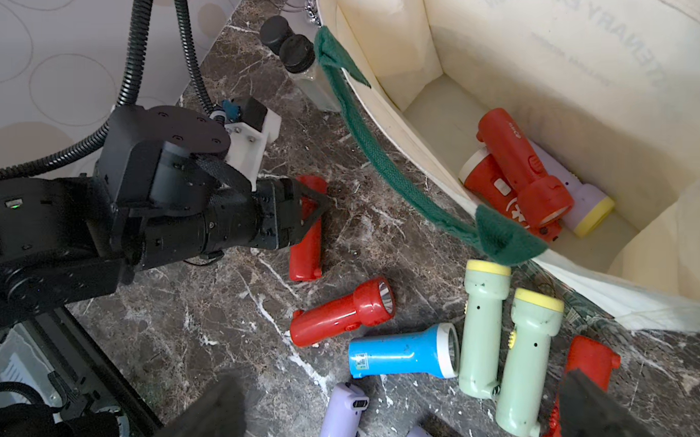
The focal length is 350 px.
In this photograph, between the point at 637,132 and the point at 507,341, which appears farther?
the point at 507,341

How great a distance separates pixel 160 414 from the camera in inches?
19.96

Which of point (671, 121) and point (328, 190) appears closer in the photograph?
point (671, 121)

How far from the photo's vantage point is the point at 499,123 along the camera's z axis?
1.096 ft

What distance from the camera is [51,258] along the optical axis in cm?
24.6

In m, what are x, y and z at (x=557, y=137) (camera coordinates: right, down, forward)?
(0.220, -0.080, 0.333)

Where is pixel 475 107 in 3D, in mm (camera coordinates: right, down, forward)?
(159, -130, 408)

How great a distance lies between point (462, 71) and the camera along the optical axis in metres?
0.40

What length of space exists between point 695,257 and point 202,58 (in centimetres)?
77.7

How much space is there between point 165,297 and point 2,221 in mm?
334

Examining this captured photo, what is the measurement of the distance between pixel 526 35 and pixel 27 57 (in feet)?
2.12

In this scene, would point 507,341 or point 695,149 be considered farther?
point 507,341

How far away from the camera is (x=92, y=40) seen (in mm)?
573

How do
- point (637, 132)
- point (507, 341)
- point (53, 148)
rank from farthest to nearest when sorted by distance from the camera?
point (53, 148)
point (507, 341)
point (637, 132)

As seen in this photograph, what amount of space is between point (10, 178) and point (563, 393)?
0.32 metres

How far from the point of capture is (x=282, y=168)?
517 millimetres

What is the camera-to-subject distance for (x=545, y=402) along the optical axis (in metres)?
0.32

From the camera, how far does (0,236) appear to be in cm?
23.3

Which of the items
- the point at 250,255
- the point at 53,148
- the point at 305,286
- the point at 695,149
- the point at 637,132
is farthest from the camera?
the point at 53,148

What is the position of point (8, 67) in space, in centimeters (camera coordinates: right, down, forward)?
(-44.7, -19.1, 52.3)

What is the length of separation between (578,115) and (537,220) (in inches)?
3.98

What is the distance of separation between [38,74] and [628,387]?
0.81m

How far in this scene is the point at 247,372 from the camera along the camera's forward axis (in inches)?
18.38
